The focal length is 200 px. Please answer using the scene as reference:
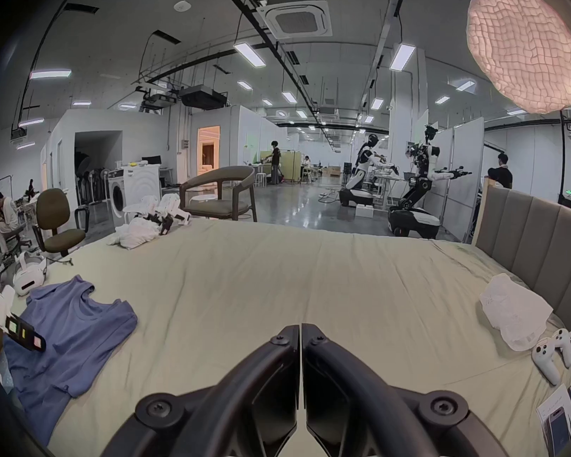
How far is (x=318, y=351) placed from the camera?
73 millimetres

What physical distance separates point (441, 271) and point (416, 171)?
2.288 metres

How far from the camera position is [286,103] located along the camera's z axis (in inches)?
274.54

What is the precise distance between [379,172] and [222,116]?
5985 mm

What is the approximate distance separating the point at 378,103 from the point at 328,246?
707.9 centimetres

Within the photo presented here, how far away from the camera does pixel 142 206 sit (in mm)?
956

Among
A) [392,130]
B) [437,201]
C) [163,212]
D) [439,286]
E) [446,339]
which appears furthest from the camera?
[392,130]

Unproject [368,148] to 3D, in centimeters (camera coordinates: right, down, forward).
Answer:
(160.8, -160.1, 354.4)

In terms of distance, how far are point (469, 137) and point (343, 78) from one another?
5805 millimetres

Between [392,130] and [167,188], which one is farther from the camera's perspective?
[167,188]

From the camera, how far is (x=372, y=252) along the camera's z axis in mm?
714

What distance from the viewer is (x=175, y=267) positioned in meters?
0.566

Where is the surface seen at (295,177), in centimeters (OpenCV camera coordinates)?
(36.0, -188.7, 729.6)

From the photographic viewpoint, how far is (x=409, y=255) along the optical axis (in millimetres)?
681

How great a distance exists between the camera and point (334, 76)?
5826 mm

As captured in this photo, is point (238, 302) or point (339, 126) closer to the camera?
point (238, 302)

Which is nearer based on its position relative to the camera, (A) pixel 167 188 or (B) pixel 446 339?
(B) pixel 446 339

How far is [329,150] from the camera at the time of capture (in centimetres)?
696.8

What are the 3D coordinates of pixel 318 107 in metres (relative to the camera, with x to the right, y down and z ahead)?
(1.206, -4.744, 6.905)

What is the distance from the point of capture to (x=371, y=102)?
593.4cm

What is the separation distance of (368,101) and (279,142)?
3.760 m

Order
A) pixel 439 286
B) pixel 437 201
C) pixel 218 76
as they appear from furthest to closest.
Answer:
1. pixel 218 76
2. pixel 437 201
3. pixel 439 286

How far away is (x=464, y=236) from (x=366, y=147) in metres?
2.493
